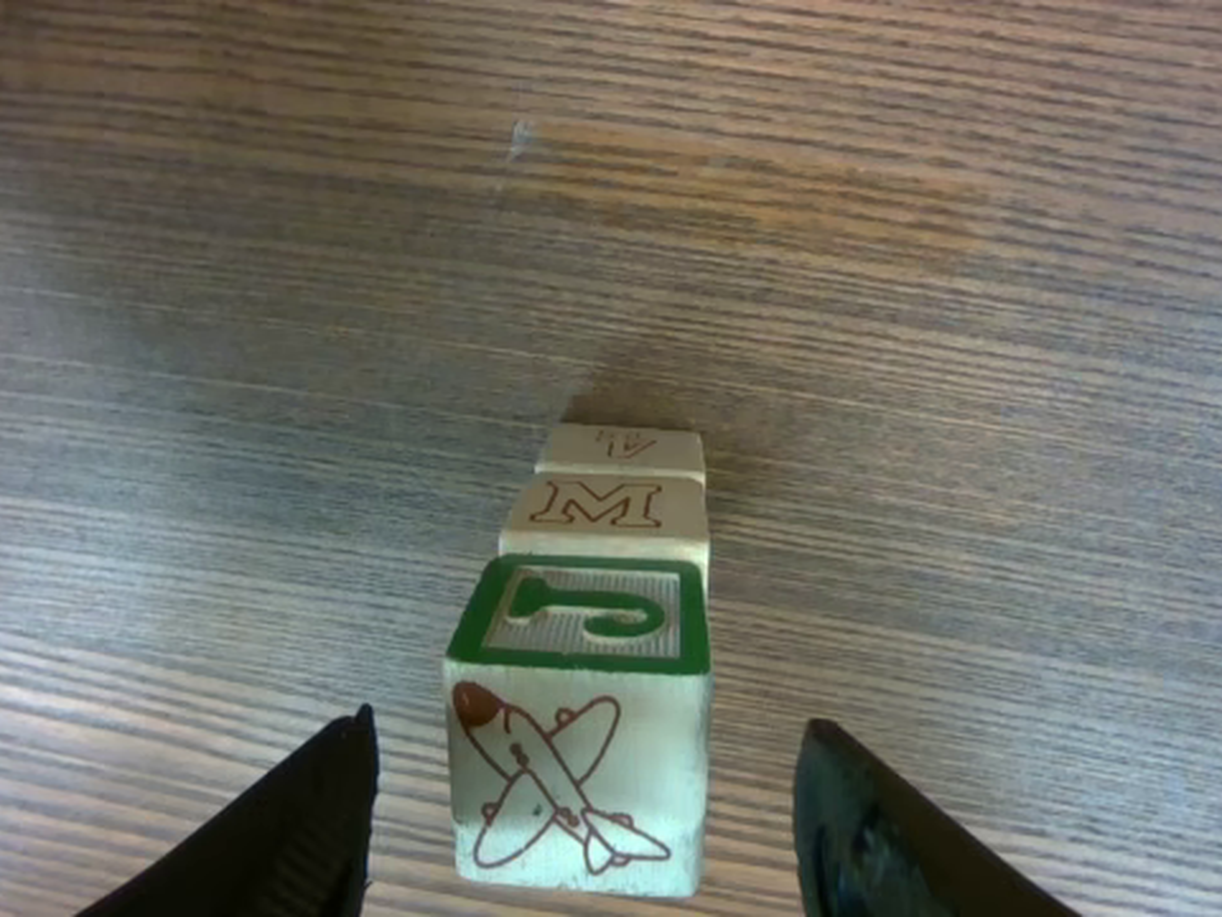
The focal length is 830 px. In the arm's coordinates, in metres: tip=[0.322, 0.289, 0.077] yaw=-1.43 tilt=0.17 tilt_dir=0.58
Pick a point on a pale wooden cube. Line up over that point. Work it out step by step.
Pale wooden cube: pixel (579, 658)
Spot straight below the gripper: (583, 759)
Offset right in the image ≈ -0.001 m
Offset up in the image ≈ 0.015 m
Image right, in the arm's axes = (cos(yaw), sin(yaw)) = (cos(-1.43), sin(-1.43)) = (0.140, -0.990)
Image up, in the arm's axes = (-sin(yaw), cos(yaw)) = (0.990, 0.140)
Move = offset right × image right + offset up × image up = -0.001 × (0.140, -0.990) + 0.015 × (0.990, 0.140) = (0.015, 0.003) m
New position = tip + move = (0.322, 0.289) + (0.015, 0.003) = (0.337, 0.292) m
Length of the move = √(0.015² + 0.003²) = 0.015 m
Lined up already (within 0.02 m)? 0.015 < 0.02, so yes
